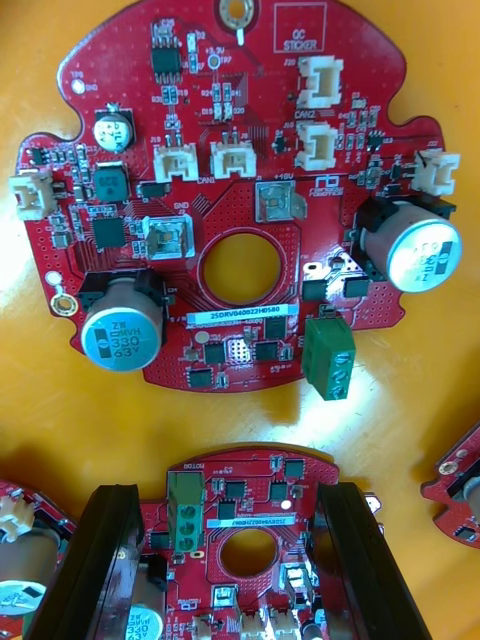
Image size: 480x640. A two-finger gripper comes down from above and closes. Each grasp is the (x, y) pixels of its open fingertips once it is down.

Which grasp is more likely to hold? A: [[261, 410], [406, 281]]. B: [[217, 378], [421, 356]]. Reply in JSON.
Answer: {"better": "B", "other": "blocked"}

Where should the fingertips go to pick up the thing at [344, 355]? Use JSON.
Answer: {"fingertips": [[264, 351], [381, 349]]}

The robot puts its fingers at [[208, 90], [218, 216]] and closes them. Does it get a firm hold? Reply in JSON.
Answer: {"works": true}

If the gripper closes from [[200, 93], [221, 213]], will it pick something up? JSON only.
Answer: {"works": true}

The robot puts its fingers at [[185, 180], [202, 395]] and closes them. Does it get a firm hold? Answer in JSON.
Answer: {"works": false, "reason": "slips"}

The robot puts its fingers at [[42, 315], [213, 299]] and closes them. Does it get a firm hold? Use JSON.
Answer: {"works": true}

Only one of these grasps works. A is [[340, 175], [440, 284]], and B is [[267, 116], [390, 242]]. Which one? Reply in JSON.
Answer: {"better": "A", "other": "finger_hits_object"}

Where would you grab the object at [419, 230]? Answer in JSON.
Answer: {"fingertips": [[330, 229], [466, 230]]}

